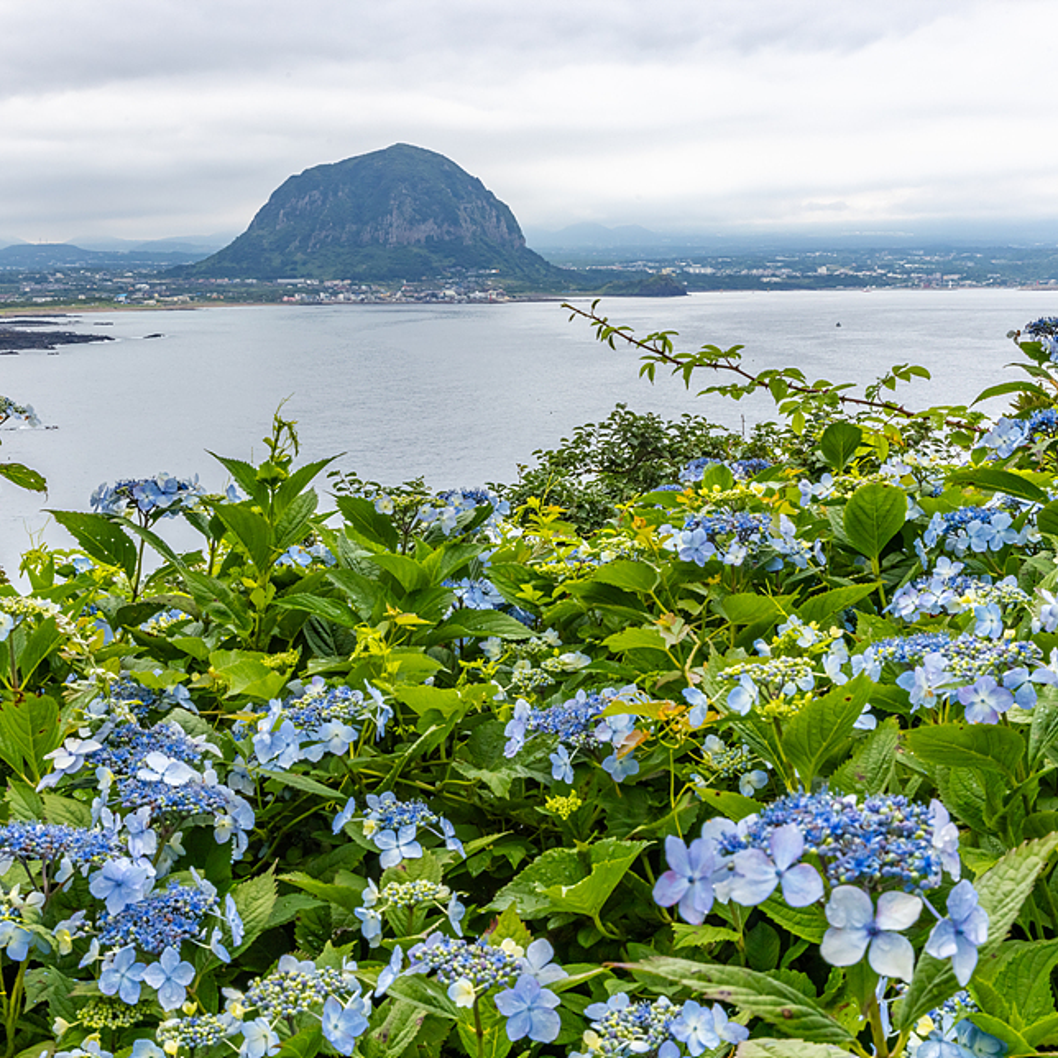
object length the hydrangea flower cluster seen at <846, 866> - 6.2 inches
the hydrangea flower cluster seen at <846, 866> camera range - 22.0 inches
